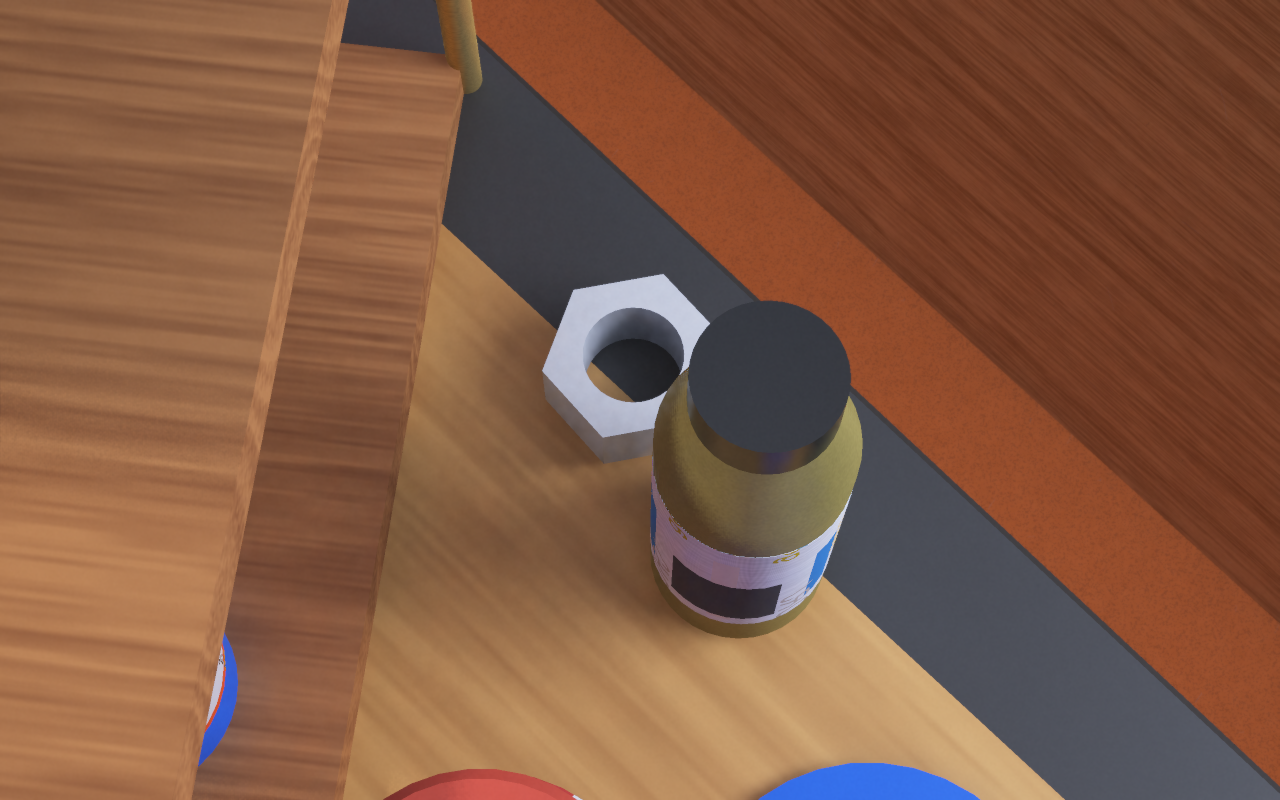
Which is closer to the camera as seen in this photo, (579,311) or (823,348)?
(823,348)

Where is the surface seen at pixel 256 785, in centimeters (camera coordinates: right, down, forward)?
(-8.7, 8.7, 45.1)

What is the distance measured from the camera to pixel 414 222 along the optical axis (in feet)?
1.637

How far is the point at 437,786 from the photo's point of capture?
341 mm

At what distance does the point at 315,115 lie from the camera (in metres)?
0.349

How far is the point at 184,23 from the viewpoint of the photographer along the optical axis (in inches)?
13.79

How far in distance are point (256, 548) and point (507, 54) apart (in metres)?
1.010

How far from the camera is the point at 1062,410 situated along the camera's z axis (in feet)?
4.355

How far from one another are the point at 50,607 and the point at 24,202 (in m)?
0.071

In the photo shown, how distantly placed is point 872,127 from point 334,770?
2.830 feet

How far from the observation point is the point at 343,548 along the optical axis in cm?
47.0

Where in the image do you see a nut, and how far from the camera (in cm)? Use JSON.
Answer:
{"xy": [600, 328], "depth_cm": 48.7}

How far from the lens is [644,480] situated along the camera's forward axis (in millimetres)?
489

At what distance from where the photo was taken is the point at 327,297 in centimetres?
49.2

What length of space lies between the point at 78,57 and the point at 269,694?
16.9cm

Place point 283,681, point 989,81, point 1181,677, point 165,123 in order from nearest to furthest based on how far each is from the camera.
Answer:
point 165,123 → point 283,681 → point 989,81 → point 1181,677

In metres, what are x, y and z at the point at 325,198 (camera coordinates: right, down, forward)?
(-0.079, -0.051, 0.501)

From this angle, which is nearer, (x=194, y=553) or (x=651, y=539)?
(x=194, y=553)
